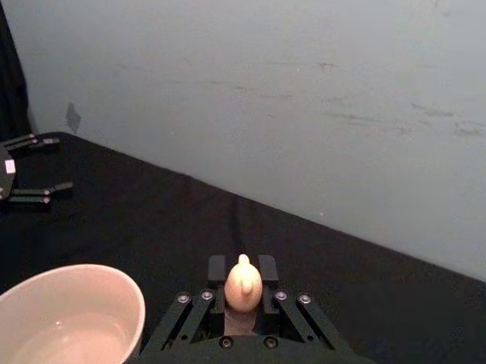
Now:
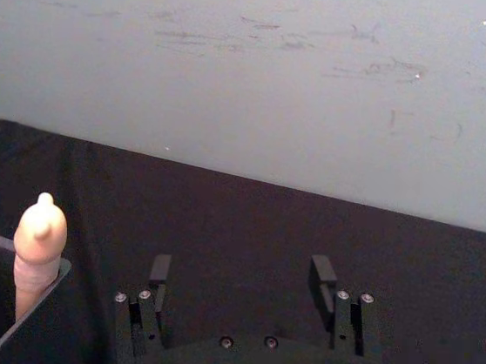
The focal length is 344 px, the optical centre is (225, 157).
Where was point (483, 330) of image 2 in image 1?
out of view
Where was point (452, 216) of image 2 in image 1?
out of view
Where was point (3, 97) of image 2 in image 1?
[183, 155]
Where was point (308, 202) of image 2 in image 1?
[479, 290]
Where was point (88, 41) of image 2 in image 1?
[262, 117]
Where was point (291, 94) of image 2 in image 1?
[462, 177]
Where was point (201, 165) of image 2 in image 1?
[354, 233]
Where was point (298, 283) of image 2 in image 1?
out of view
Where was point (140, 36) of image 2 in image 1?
[310, 115]
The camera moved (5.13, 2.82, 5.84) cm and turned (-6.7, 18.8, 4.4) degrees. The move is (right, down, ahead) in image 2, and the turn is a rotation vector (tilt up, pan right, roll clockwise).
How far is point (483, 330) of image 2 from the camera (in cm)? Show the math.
Same point in image 1: out of view, so can't triangulate
Estimated depth ≈ 26.5 cm
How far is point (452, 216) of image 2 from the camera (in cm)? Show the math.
Same point in image 1: out of view, so can't triangulate
Estimated depth ≈ 37.7 cm
